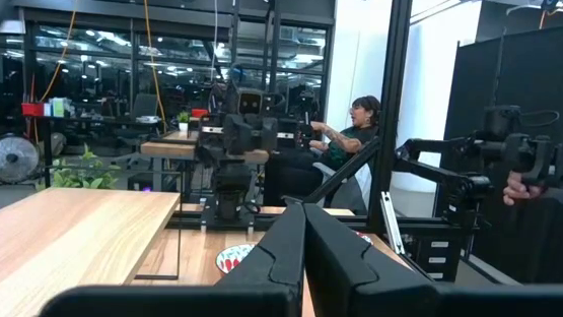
The camera sees the surface at (497,5) at a depth of 3.48 m.
As the crow flies, the surface at (495,267) to the surface at (21,230) is 3.00 m.
The surface at (209,9) appears at a camera distance of 4.27 m.
The camera is separated from the surface at (317,161) by 2.38 m.
Seen from the camera, the surface at (21,230) lies at a depth of 0.33 m.
The surface at (542,74) sits 2.09 m from the camera.
Along the camera's viewing axis, the surface at (537,4) is 3.42 m out.
